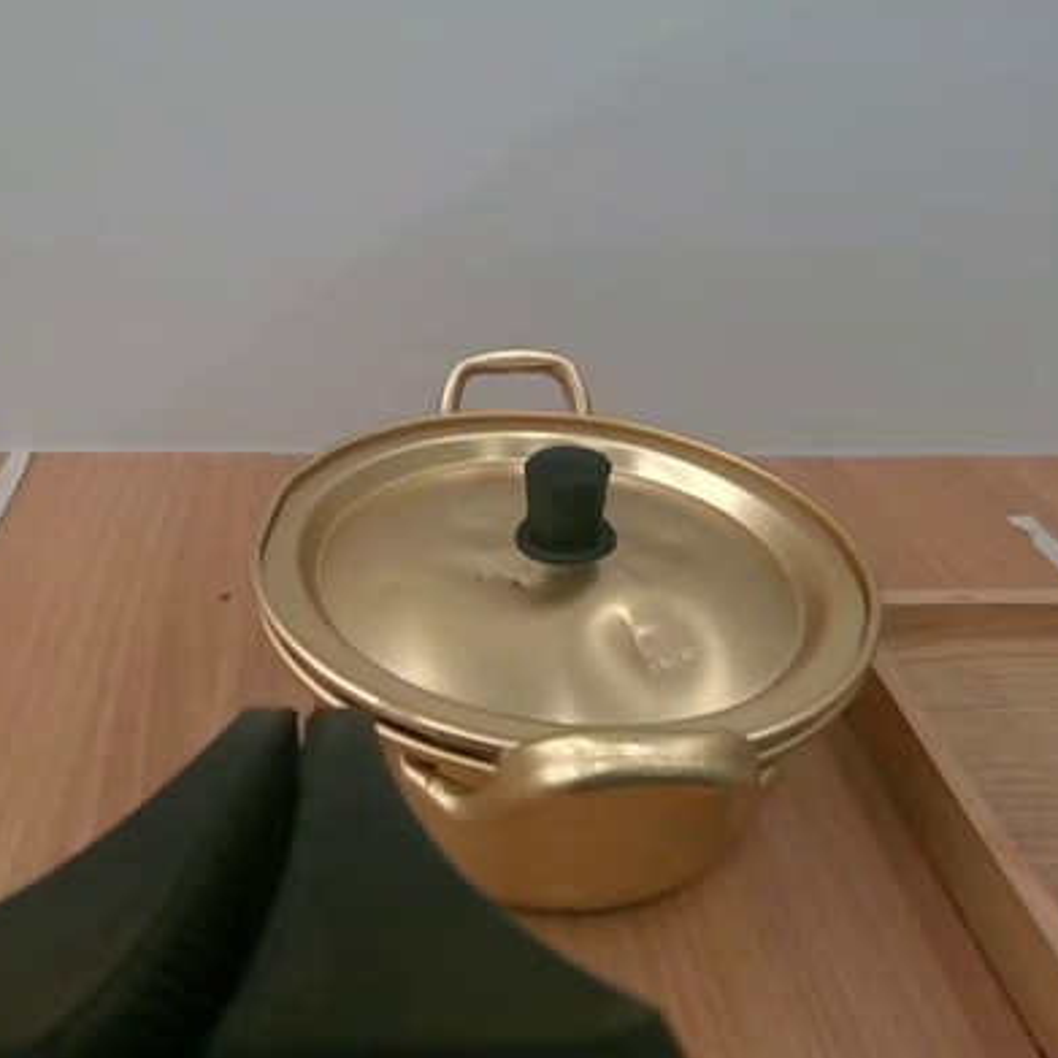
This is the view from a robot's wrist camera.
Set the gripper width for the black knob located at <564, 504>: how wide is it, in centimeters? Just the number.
2.1
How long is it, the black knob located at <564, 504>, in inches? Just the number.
1.3
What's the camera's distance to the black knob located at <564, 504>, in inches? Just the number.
10.9
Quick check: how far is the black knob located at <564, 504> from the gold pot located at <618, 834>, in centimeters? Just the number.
8.7
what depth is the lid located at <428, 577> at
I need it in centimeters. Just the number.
27.8
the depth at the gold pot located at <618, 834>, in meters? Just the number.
0.224
